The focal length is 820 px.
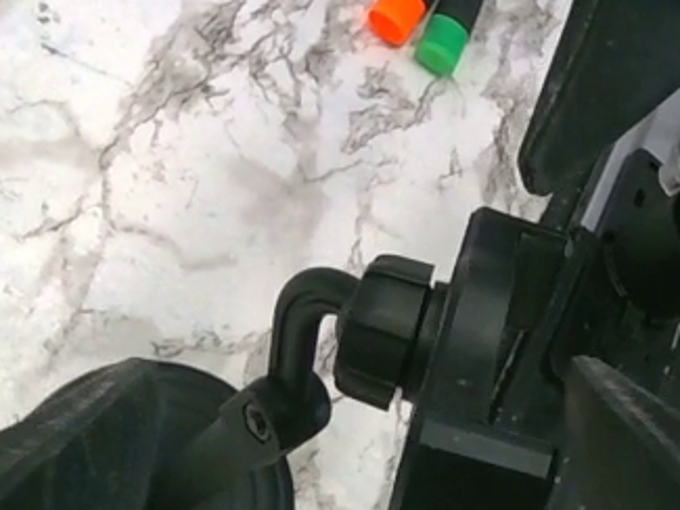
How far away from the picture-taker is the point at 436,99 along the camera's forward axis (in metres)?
0.481

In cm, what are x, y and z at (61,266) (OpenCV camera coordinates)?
(-11.3, 0.5, 34.3)

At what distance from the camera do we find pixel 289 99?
433mm

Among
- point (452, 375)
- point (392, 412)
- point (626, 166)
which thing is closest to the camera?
point (452, 375)

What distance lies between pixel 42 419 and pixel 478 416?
0.062 m

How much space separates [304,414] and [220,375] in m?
0.165

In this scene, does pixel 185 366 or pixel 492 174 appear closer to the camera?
pixel 185 366

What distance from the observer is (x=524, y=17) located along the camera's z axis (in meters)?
0.552

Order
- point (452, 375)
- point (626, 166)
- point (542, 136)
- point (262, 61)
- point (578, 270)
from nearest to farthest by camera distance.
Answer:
point (452, 375)
point (542, 136)
point (262, 61)
point (578, 270)
point (626, 166)

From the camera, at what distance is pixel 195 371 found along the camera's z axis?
0.339 m

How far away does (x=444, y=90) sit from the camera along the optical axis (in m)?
0.488

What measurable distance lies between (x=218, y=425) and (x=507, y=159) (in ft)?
1.032

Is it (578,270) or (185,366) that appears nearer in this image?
(185,366)

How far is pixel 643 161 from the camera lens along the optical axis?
533 millimetres

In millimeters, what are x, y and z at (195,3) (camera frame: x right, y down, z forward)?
(-74, -130, 433)

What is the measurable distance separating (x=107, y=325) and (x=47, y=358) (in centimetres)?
2.7

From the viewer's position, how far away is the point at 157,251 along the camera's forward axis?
14.35 inches

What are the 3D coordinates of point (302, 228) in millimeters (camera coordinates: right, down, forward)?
(-18, -13, 402)

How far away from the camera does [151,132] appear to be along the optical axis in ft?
1.277

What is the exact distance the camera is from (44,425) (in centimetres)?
11.1

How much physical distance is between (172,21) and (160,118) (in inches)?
2.35

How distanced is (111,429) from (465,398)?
5.3cm

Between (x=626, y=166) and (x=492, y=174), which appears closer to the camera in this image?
(x=492, y=174)
